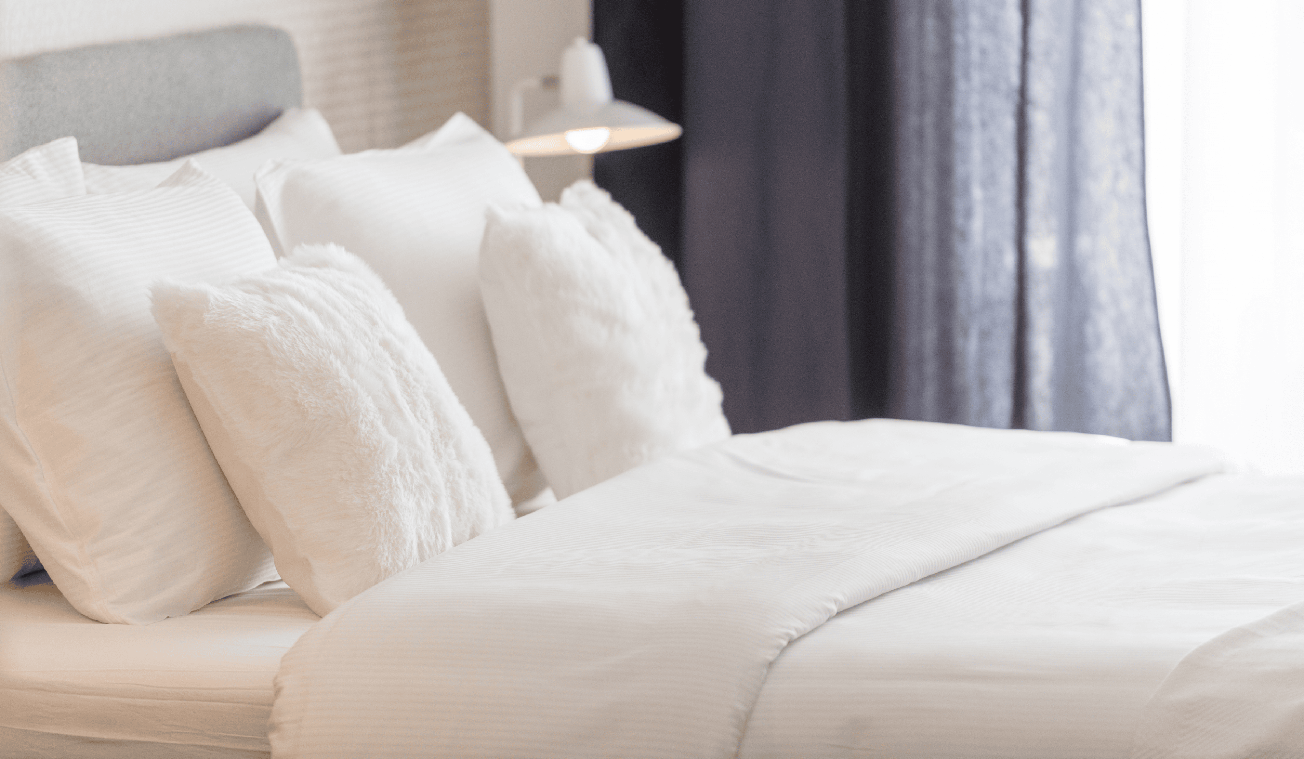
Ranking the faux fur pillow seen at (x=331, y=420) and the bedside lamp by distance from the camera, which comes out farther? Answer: The bedside lamp
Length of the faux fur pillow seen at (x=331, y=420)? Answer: 0.4 m
